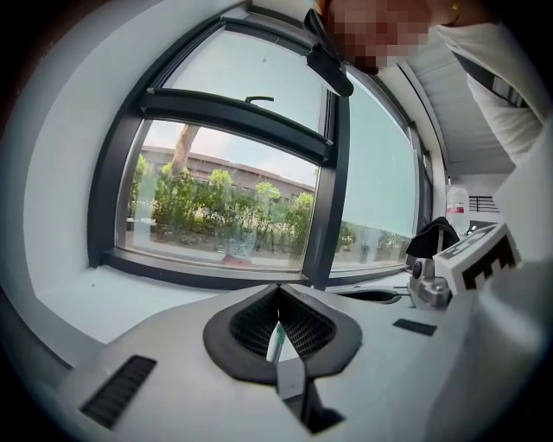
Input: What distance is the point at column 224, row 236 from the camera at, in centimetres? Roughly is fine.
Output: 50
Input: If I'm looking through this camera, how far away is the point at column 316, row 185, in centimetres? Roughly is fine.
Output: 62
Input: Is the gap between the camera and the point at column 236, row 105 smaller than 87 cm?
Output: yep
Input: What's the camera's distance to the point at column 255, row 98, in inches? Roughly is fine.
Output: 17
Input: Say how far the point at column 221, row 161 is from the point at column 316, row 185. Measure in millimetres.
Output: 445
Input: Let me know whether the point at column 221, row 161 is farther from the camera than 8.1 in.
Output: yep
